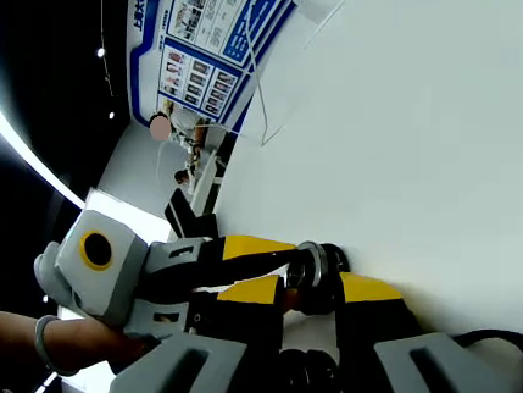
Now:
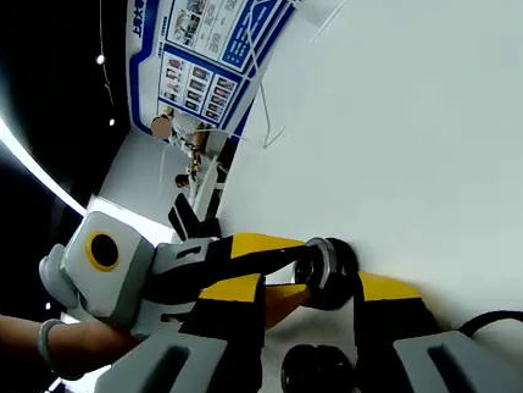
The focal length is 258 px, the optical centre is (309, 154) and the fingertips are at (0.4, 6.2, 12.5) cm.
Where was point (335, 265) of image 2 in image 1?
[326, 269]
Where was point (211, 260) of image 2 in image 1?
[203, 261]
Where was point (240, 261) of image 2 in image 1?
[232, 263]
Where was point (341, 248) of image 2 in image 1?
[333, 252]
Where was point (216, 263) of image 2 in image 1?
[208, 263]
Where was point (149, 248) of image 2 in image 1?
[142, 247]
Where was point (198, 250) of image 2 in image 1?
[190, 250]
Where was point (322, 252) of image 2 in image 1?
[313, 256]
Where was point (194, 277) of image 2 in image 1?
[186, 277]
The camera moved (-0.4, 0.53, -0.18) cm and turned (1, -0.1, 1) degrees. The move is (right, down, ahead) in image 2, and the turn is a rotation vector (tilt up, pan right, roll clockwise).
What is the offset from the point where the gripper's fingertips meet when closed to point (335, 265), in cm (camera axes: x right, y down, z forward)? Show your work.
Match in image 1: (326, 269)
Lens distortion: too large to triangulate
Estimated depth ≈ 12.3 cm
Right of the camera ≈ 1.3 cm
Down from the camera ≈ 5.7 cm
From the fingertips = (right, down, depth) - fingertips = (1.3, 5.7, 12.3) - (0.4, 6.2, 12.5) = (0.9, -0.5, -0.2) cm
Between the fingers? yes
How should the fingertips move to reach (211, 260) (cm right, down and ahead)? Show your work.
Match in image 1: (203, 261)
Lens distortion: too large to triangulate
Estimated depth ≈ 14.7 cm
Right of the camera ≈ -6.3 cm
Down from the camera ≈ 6.8 cm
From the fingertips = (right, down, depth) - fingertips = (-6.3, 6.8, 14.7) - (0.4, 6.2, 12.5) = (-6.7, 0.6, 2.2) cm
Between the fingers? no
